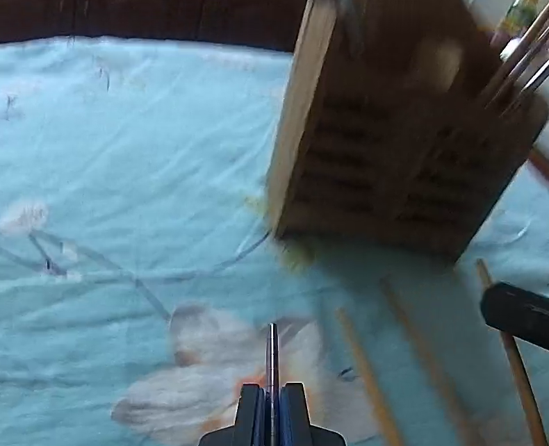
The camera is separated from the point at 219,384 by 18 cm.
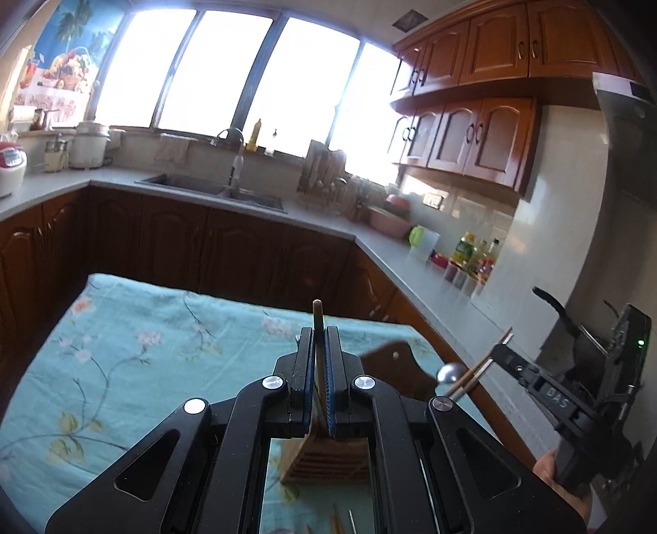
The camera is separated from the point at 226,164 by 145 cm.
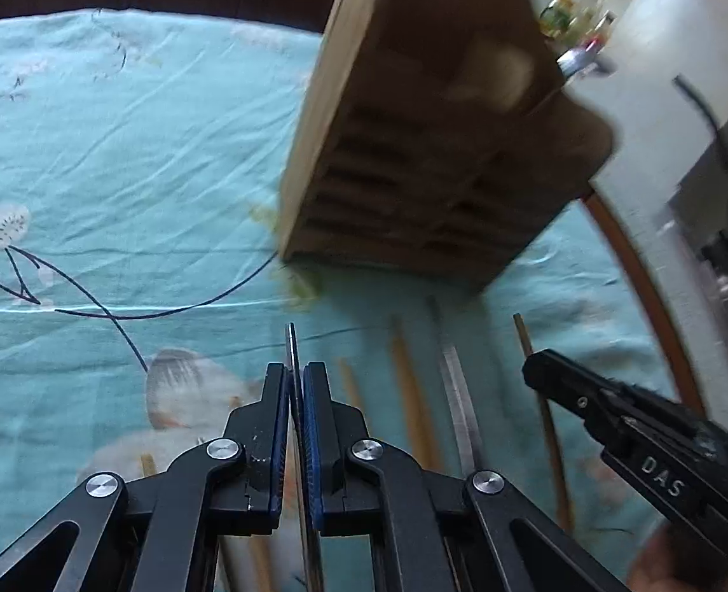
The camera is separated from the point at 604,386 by 17 cm.
